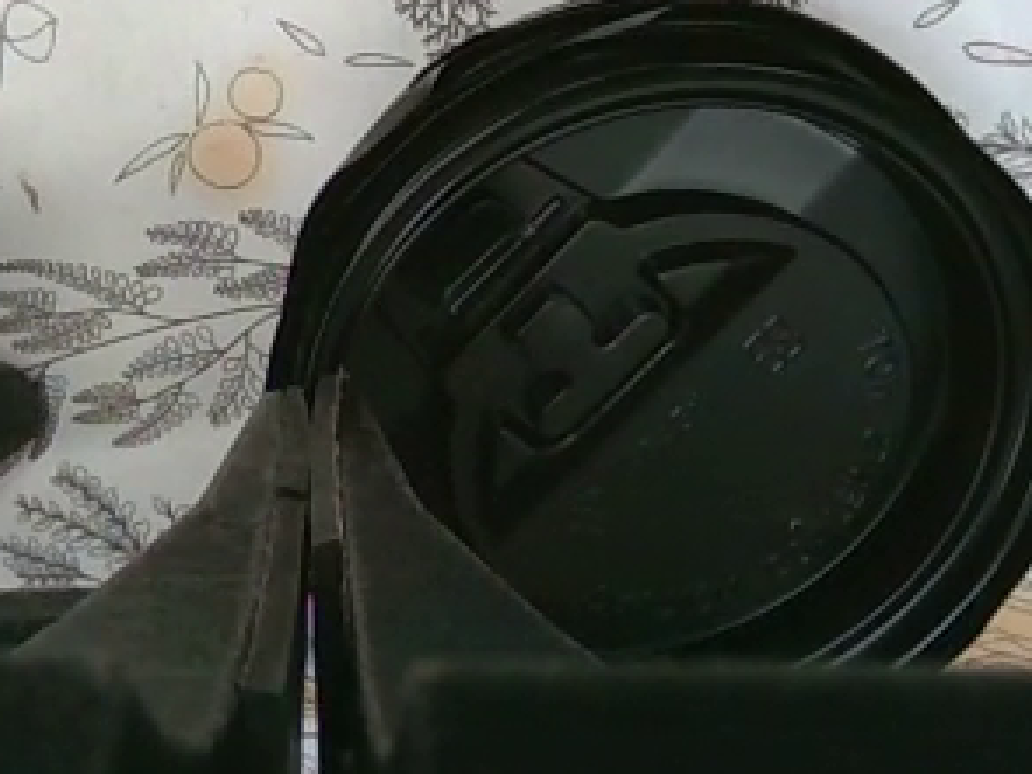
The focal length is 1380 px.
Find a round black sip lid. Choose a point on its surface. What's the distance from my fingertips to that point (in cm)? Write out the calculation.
Where the fingertips would meet: pixel (313, 427), depth ≈ 14.9 cm
Round black sip lid: pixel (694, 313), depth ≈ 17.7 cm
Forward = object depth − fingertip depth = 17.7 − 14.9 = 2.8 cm
Right of the fingertips ≈ 4.9 cm
Down from the fingertips ≈ -1.1 cm
Total distance = √(forward² + right² + down²) = √(2.8² + 4.9² + (-1.1)²) = 5.7 cm
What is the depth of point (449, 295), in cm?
17.4
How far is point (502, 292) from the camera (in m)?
0.175
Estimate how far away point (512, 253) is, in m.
0.173
